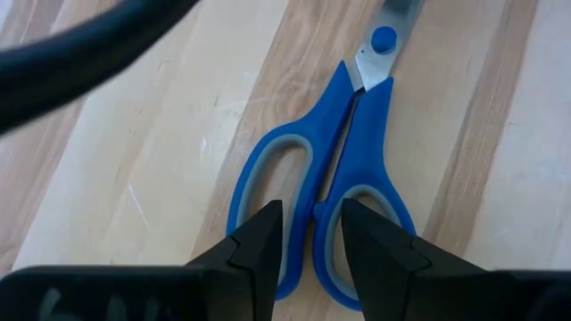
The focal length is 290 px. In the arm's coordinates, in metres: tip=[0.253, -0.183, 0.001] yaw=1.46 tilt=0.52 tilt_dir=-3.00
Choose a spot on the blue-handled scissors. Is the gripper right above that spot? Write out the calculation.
Blue-handled scissors: pixel (343, 169)
Where the gripper would land: (315, 214)
Offset right in the picture ≈ 0.012 m
Offset up in the picture ≈ 0.017 m
Picture right, in the arm's axes = (cos(yaw), sin(yaw)) = (cos(1.46), sin(1.46)) = (0.111, 0.994)
Picture up, in the arm's axes = (-sin(yaw), cos(yaw)) = (-0.994, 0.111)
Move = offset right × picture right + offset up × picture up = 0.012 × (0.111, 0.994) + 0.017 × (-0.994, 0.111) = (-0.016, 0.014) m
New position = tip + move = (0.253, -0.183) + (-0.016, 0.014) = (0.237, -0.169) m
Distance to move = √((-0.016)² + 0.014²) = 0.021 m
Lined up (within 0.02 m)? 0.021 ≥ 0.02, so no
